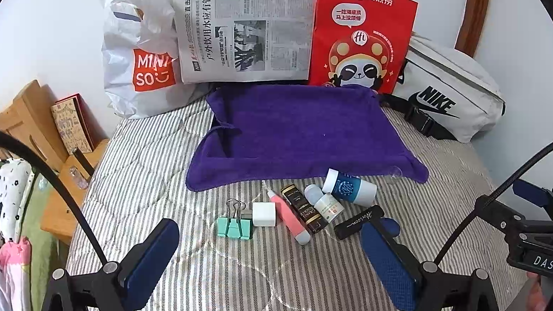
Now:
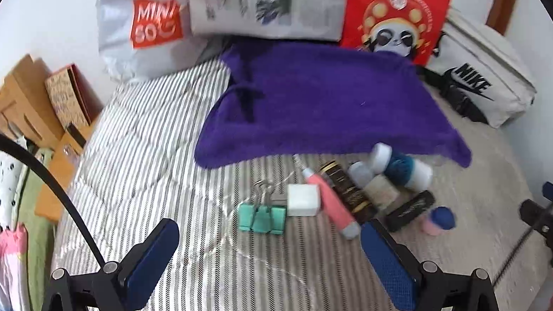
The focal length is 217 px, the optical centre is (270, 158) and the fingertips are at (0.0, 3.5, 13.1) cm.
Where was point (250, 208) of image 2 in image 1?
[225, 220]
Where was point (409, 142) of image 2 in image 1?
[365, 165]
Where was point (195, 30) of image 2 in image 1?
[184, 79]
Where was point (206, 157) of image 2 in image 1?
[194, 183]
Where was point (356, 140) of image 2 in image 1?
[317, 166]
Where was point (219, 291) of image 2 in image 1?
[202, 280]
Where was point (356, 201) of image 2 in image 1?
[308, 215]
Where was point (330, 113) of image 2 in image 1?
[296, 143]
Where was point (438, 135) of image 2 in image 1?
[392, 157]
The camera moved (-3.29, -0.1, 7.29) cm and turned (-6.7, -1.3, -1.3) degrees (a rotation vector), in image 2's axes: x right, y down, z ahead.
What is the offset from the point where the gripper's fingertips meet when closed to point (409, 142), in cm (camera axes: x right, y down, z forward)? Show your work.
Match in image 1: (365, 165)
Lens distortion: too large to triangulate
Depth by eye ~ 23.4 cm
Right of the camera ~ 17.7 cm
Down from the camera ~ -2.0 cm
Offset = (right, down, depth) - fingertips = (17.7, -2.0, 23.4) - (0.0, 3.5, 13.1) = (17.7, -5.5, 10.3) cm
Is that point where the fingertips would close? no
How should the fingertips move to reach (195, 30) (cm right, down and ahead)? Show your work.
Match in image 1: (184, 79)
Lens distortion: too large to triangulate
Depth by eye ~ 22.9 cm
Right of the camera ~ -9.6 cm
Down from the camera ~ -16.3 cm
Offset = (right, down, depth) - fingertips = (-9.6, -16.3, 22.9) - (0.0, 3.5, 13.1) = (-9.6, -19.8, 9.8) cm
Is that point where the fingertips would close? no
